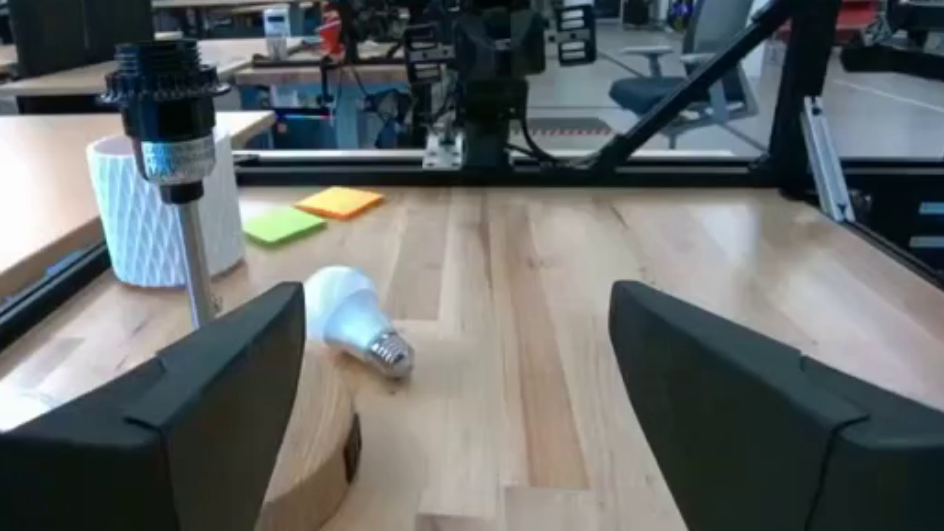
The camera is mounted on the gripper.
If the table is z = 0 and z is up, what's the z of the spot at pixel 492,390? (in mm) About 0 millimetres
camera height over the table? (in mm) About 241 millimetres
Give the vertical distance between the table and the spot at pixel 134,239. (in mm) About 59 millimetres
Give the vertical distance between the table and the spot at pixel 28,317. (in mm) About 17 millimetres
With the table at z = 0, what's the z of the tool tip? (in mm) About 187 millimetres
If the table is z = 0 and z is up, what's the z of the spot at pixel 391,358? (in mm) About 21 millimetres
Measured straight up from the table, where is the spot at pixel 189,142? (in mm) About 185 millimetres
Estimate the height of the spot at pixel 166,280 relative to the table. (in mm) About 20 millimetres
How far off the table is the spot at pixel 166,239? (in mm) About 58 millimetres
